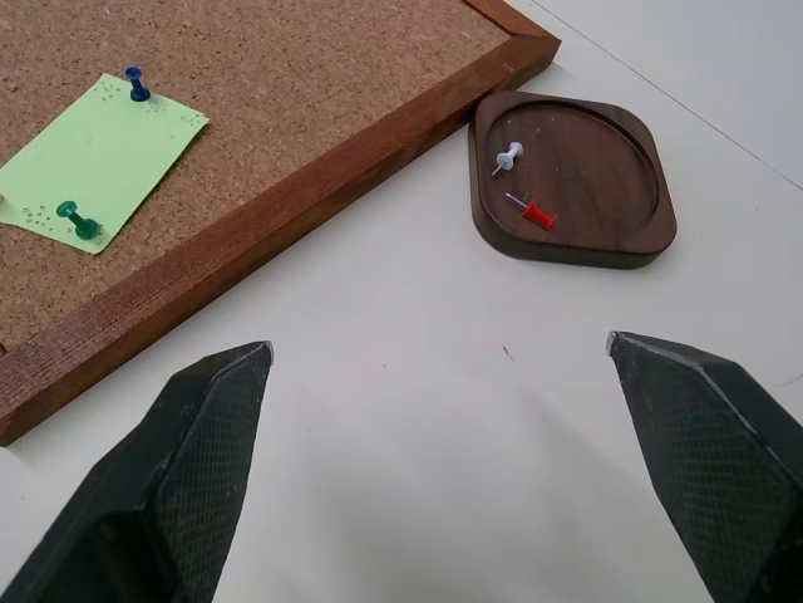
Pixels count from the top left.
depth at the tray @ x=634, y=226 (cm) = 21.3
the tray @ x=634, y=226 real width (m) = 0.091
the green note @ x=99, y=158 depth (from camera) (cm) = 18.8
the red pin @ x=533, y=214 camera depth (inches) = 8.0
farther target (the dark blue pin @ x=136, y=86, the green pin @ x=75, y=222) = dark blue pin
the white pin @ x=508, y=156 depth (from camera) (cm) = 21.4
